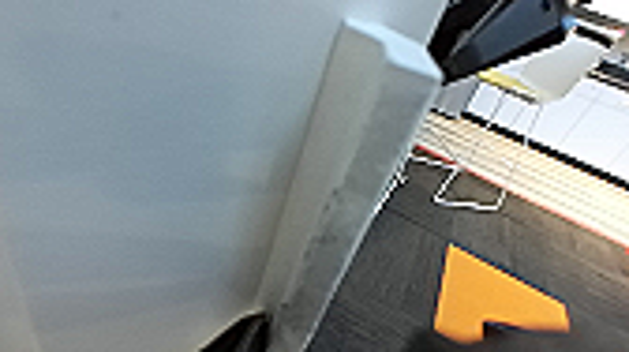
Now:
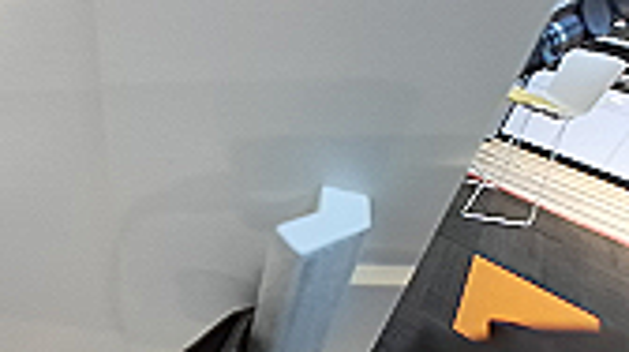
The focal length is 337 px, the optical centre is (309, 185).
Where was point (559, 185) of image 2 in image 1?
[522, 166]
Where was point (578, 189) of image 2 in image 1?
[538, 169]
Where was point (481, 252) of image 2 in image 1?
[454, 241]
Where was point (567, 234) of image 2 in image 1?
[531, 217]
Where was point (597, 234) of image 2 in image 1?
[557, 215]
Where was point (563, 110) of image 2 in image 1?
[539, 95]
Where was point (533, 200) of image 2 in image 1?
[500, 183]
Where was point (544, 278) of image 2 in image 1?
[515, 267]
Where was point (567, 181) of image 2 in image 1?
[528, 162]
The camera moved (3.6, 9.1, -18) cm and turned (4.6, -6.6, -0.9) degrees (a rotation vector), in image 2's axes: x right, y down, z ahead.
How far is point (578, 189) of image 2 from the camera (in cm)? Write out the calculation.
Match in image 1: (538, 169)
Lens distortion: small
With the camera's turn undone = (538, 169) rotated by (-4.6, 6.6, 0.9) degrees = (600, 200)
Disparity in x = 600 - 578 = 22 px
Pixels from centre = 600 - 309 = 291 px
Depth = (focal length · move right - pixels from centre · move ahead) / disparity = (337 · 3.6 - 291 · (-18)) / 22 = (1213.2 - (-5238)) / 22 = 6451.2 / 22 = 293.2 cm
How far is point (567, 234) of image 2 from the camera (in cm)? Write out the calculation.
Match in image 1: (531, 217)
Lens distortion: small
With the camera's turn undone = (531, 217) rotated by (-4.6, 6.6, 0.9) degrees = (594, 253)
Disparity in x = 594 - 567 = 27 px
Pixels from centre = 594 - 309 = 285 px
Depth = (focal length · move right - pixels from centre · move ahead) / disparity = (337 · 3.6 - 285 · (-18)) / 27 = (1213.2 - (-5130)) / 27 = 6343.2 / 27 = 234.9 cm
